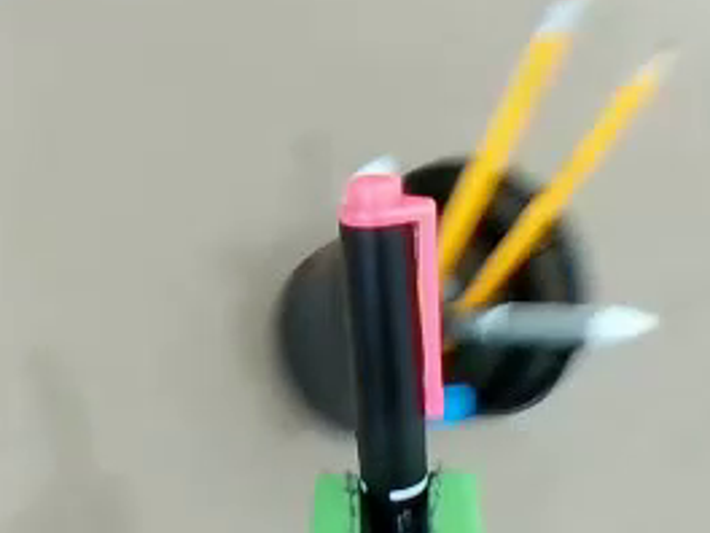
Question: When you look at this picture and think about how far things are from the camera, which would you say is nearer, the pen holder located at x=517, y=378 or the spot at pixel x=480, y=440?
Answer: I'd say the pen holder located at x=517, y=378.

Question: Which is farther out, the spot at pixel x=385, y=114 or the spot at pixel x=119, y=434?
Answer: That's the spot at pixel x=385, y=114.

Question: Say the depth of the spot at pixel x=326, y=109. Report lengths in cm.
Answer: The spot at pixel x=326, y=109 sits about 40.2 cm away.

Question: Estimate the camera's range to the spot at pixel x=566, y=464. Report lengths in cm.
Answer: Estimated at 40.5 cm.

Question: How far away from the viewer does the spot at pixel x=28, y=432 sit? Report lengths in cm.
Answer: Depth: 33.8 cm.

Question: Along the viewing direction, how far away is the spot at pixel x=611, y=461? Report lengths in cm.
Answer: About 41.3 cm from the camera.

